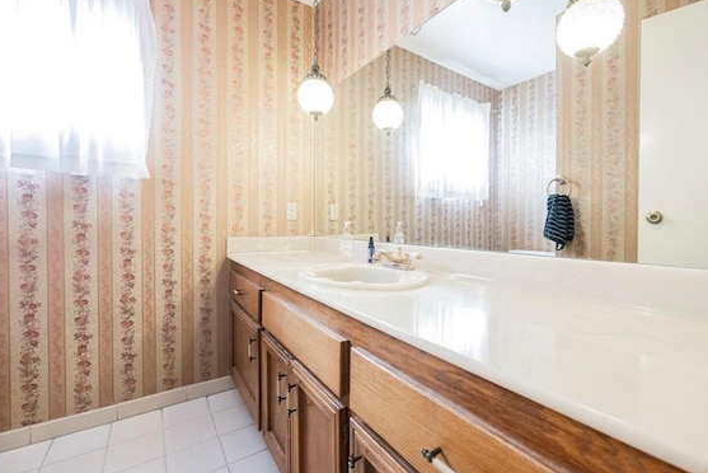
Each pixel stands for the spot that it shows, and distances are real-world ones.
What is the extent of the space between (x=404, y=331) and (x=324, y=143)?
69.3 inches

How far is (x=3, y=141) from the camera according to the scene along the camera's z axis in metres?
1.38

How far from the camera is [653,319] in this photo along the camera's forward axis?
2.11ft

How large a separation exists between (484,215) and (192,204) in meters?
1.55

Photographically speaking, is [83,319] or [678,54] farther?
[83,319]

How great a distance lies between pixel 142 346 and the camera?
1.78 metres

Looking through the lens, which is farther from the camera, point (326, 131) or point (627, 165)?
point (326, 131)

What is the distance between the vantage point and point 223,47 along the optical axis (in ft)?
6.25

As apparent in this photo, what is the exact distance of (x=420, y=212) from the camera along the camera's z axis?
1.48m

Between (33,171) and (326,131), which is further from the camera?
(326,131)

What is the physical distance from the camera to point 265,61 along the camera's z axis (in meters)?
2.03

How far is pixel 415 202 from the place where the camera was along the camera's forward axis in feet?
4.98

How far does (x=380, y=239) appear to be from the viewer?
5.51 feet

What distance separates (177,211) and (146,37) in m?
0.89

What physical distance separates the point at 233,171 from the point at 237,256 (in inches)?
20.1

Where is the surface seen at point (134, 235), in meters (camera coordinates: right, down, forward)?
(-1.12, -0.01, 1.73)

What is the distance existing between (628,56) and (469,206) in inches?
24.4

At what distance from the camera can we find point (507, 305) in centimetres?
76

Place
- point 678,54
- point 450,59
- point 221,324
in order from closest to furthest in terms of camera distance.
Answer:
1. point 678,54
2. point 450,59
3. point 221,324

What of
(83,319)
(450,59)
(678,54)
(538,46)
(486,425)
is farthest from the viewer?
(83,319)

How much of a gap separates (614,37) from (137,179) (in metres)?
2.02

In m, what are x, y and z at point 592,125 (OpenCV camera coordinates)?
(0.64, -0.30, 0.84)

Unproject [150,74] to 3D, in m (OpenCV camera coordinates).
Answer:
(-1.03, -0.83, 1.68)
